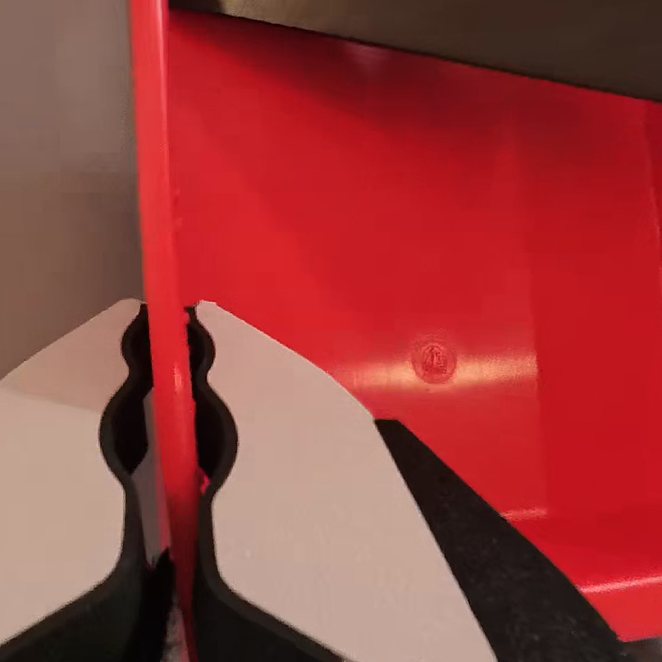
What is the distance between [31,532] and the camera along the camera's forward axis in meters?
0.070

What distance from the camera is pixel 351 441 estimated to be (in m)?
0.094

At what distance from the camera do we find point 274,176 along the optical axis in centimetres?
21.1

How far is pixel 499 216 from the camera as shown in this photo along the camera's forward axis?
246 mm

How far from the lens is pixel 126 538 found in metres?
0.072
